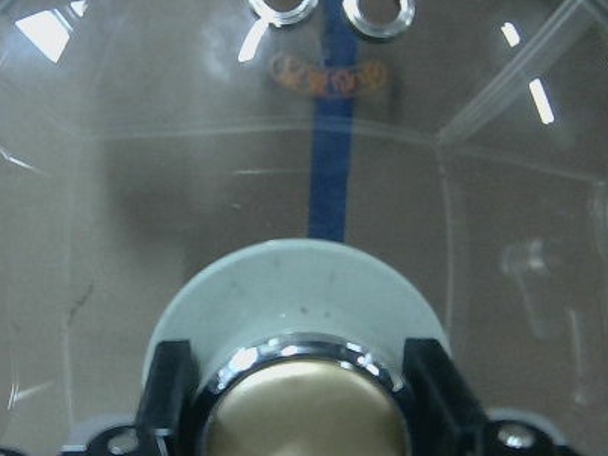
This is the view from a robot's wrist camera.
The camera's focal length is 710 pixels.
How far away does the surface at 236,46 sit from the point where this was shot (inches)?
7.0
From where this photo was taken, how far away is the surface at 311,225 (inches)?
7.7
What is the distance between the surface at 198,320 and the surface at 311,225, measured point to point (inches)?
2.2
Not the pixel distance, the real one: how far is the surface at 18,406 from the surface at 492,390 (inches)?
5.5
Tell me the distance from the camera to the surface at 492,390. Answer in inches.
8.4
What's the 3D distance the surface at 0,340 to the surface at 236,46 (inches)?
4.2
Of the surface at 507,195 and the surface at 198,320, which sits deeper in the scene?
surface at 507,195
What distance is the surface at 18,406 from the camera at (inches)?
7.9
